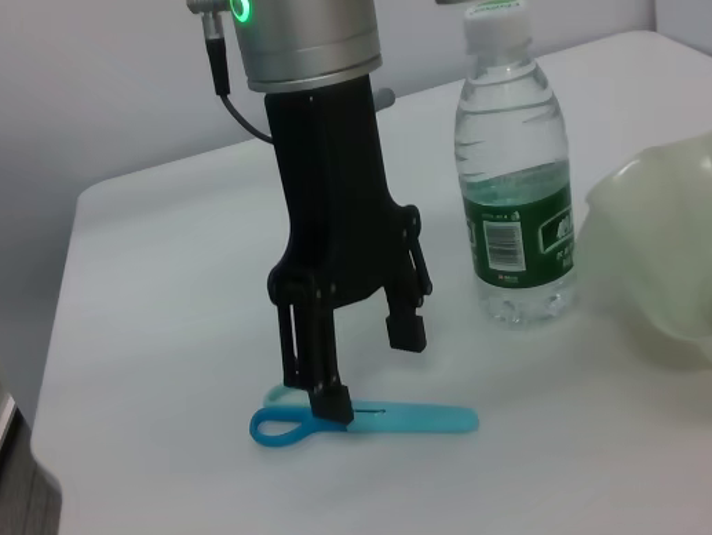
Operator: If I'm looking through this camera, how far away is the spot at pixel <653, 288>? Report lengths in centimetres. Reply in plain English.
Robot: 46.9 cm or so.
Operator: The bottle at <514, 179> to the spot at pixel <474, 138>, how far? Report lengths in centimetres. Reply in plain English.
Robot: It comes to 3.0 cm.
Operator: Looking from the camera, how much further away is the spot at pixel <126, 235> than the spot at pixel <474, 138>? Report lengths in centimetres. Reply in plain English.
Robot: It's 26.7 cm deeper.
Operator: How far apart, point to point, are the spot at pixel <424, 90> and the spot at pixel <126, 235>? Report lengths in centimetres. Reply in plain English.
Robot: About 33.5 cm.
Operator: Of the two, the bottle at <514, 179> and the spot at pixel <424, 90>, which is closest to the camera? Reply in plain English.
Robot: The nearer one is the bottle at <514, 179>.
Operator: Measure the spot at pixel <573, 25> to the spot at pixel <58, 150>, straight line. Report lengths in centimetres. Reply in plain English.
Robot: Best guess: 52.6 cm.
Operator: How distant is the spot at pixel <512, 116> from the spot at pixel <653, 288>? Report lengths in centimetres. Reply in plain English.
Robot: Roughly 13.1 cm in a straight line.
